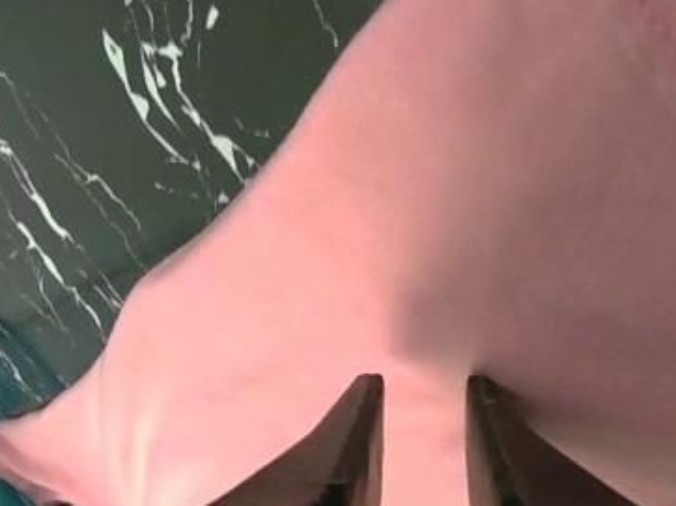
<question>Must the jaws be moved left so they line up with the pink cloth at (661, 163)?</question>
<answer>Nope</answer>
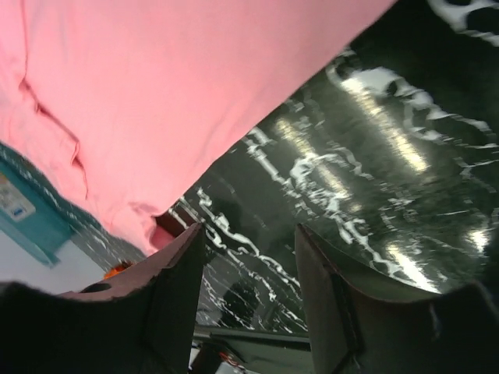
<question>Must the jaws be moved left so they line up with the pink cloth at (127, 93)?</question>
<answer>Yep</answer>
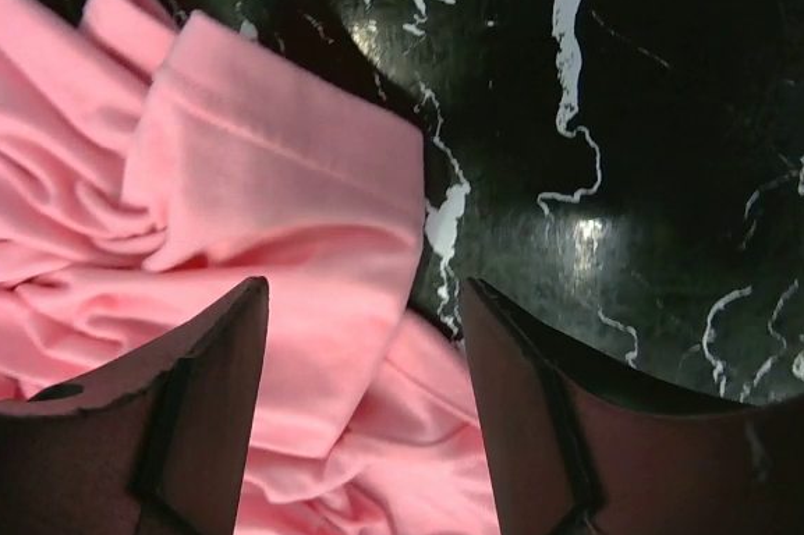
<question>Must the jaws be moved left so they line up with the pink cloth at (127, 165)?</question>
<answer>Yep</answer>
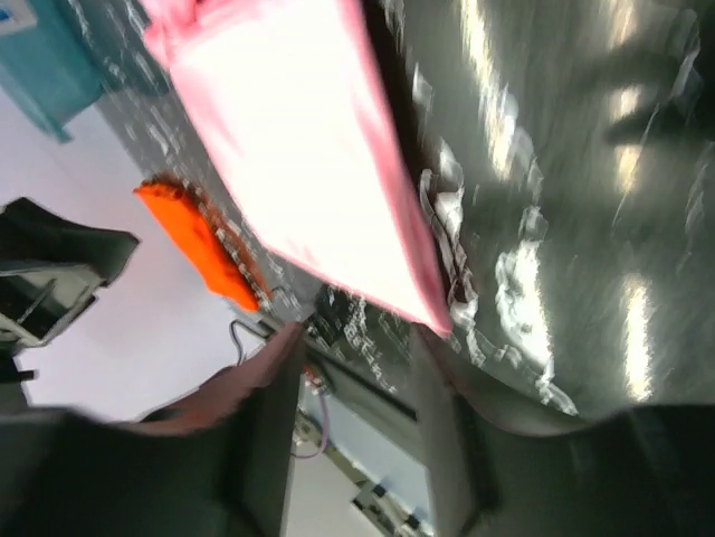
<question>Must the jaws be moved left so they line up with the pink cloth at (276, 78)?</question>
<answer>Yep</answer>
